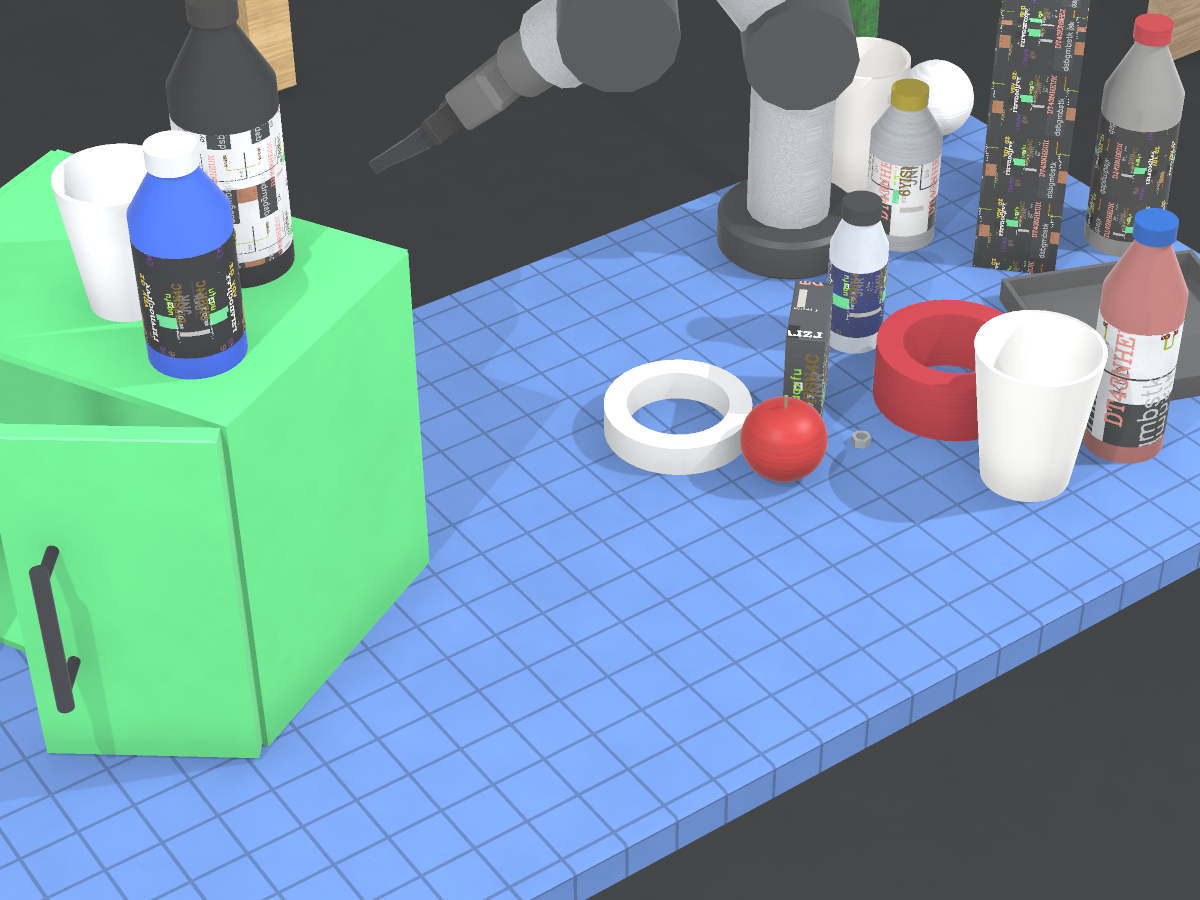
Which of the two, point [846, 290] or point [119, 612], is further from the camera? Answer in a sentence.
Answer: Comparing point [119, 612] and point [846, 290], the more distant object is point [846, 290].
depth from camera for the cup near [1034, 415]
Measure in centimetres. Answer in a sentence.
Answer: The image puts the cup near [1034, 415] at a depth of 163cm.
How far from the camera would you say the bottle near [1135, 137] is? Measure in centimetres. Answer in a sentence.
Answer: Along the camera's viewing axis, the bottle near [1135, 137] is 187cm out.
Along the viewing direction, how far away is point [1138, 270]? Measure in centimetres. Answer in a sentence.
Answer: As far as I can tell, point [1138, 270] is 164cm from the camera.
How far back from the lens is point [1177, 567]? Measure in centimetres. Answer in a sentence.
Answer: Point [1177, 567] lies at roughly 166cm from the camera.
How far does point [830, 91] lie from the point of view of this shot? Measure in centimetres. Answer in a sentence.
Answer: Point [830, 91] is at a depth of 182cm.
Can you tell how far point [74, 896] is from the camera? Measure in centimetres. Answer in a sentence.
Answer: In this image, the depth of point [74, 896] is roughly 141cm.
How far off is point [84, 641] from whoever took this picture? Measure in centimetres. Answer in a sentence.
Answer: Along the camera's viewing axis, point [84, 641] is 144cm out.
